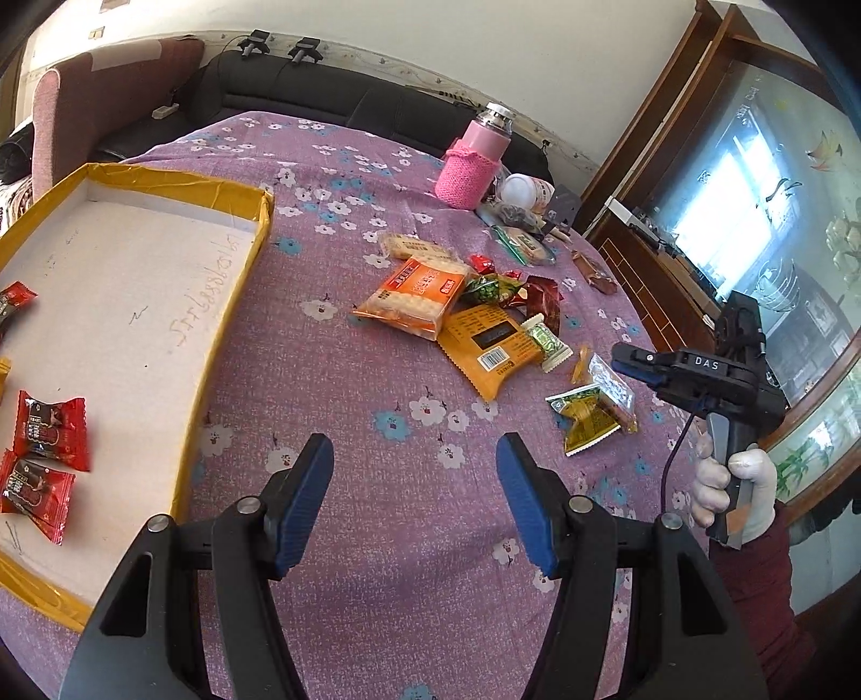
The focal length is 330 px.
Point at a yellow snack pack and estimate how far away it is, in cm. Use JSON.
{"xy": [479, 338], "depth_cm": 26.9}
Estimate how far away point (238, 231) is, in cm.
25.3
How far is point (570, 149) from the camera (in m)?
1.492
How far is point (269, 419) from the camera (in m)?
0.172
